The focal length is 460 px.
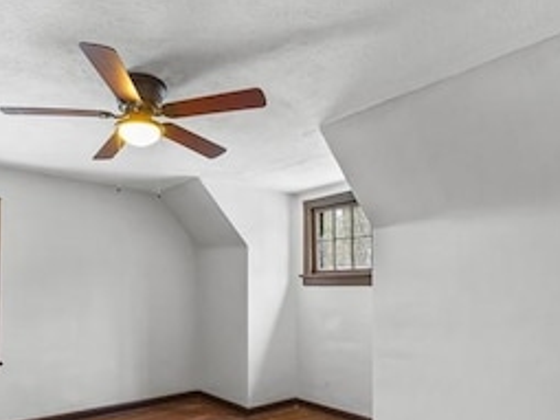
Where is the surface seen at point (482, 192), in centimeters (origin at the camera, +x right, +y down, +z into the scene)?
(111, -5, 295)

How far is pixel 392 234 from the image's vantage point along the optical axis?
345cm

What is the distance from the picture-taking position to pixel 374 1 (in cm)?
190

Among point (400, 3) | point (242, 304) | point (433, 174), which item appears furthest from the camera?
point (242, 304)

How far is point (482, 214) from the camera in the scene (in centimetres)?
302

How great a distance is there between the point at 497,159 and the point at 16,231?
142 inches

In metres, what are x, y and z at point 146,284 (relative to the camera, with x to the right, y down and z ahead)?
(-1.48, 0.83, 4.61)

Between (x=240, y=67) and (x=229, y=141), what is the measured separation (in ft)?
3.49

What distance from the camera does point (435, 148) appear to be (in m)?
2.89

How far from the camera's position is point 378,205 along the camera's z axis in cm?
338

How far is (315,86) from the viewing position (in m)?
2.57

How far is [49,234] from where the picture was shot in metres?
3.91

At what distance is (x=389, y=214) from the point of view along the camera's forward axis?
339 centimetres

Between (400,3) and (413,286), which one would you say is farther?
(413,286)

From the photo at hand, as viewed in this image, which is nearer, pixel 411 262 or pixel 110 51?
pixel 110 51

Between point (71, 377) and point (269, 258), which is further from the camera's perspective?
point (269, 258)

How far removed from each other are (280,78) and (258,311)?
278cm

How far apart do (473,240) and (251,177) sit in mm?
1983

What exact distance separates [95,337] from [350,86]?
3237 mm

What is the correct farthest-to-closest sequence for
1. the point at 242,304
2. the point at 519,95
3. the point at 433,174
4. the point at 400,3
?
the point at 242,304, the point at 433,174, the point at 519,95, the point at 400,3

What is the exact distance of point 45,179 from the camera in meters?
3.96

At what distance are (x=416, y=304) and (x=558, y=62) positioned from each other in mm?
1604

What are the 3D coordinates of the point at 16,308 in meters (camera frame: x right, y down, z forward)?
(-2.36, 0.88, 3.59)
